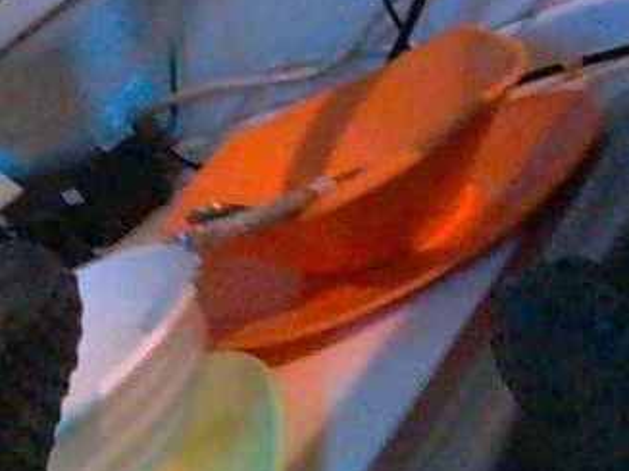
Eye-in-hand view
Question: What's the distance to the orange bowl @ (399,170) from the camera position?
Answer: 28.7 centimetres

